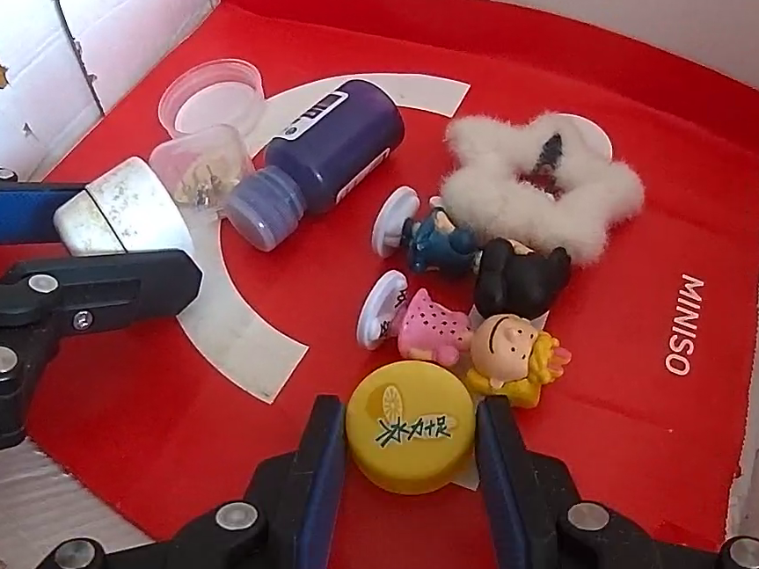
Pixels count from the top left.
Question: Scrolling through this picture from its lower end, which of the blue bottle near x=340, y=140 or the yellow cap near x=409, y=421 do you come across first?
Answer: the yellow cap

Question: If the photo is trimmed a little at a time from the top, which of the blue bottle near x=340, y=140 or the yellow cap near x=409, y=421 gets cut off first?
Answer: the blue bottle

